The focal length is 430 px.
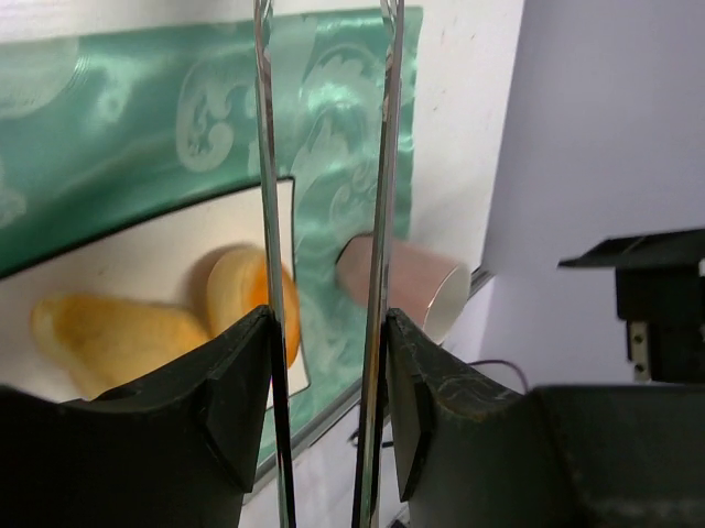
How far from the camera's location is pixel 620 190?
61.1 cm

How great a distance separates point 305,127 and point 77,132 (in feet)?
0.52

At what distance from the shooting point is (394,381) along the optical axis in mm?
130

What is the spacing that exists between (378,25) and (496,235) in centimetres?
49.8

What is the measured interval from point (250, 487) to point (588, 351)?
2.582 feet

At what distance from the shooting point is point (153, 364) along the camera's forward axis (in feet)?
0.79

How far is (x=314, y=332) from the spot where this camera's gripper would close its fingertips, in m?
0.29

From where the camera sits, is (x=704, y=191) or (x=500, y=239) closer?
(x=704, y=191)

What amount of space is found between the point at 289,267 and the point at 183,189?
115 millimetres

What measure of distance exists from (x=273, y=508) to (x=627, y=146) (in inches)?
25.62

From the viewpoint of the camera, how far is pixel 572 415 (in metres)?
0.04

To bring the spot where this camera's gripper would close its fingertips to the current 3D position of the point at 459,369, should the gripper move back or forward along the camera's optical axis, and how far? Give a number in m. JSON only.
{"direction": "back", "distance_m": 0.059}

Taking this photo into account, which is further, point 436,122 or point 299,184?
point 436,122

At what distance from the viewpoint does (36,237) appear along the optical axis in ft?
0.70

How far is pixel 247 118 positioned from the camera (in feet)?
0.92

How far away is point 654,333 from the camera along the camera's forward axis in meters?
0.29

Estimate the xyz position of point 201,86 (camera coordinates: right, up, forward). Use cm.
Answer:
(-8.3, 10.5, 24.8)

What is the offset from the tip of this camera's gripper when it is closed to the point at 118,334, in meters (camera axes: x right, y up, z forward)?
(-0.112, -0.018, 0.073)

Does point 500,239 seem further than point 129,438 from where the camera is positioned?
Yes

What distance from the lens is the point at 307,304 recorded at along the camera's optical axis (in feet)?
1.34

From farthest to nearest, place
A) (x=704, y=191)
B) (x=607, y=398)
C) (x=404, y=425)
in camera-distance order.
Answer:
1. (x=704, y=191)
2. (x=404, y=425)
3. (x=607, y=398)

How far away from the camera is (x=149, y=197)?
25.2cm

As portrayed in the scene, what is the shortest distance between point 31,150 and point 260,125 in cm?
12.6

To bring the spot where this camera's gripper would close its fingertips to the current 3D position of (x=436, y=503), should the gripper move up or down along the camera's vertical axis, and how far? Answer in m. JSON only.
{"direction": "down", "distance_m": 0.024}

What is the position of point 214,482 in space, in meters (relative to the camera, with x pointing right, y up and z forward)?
(-0.026, -0.043, 0.086)

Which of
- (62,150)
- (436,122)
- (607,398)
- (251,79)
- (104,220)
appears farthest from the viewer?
(436,122)

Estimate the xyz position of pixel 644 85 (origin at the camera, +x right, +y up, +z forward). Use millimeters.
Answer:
(379, 231, 539)
